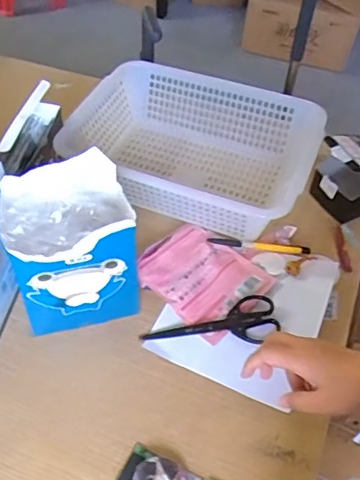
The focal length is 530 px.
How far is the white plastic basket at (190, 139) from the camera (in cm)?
79.8
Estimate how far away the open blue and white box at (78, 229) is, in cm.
63.0
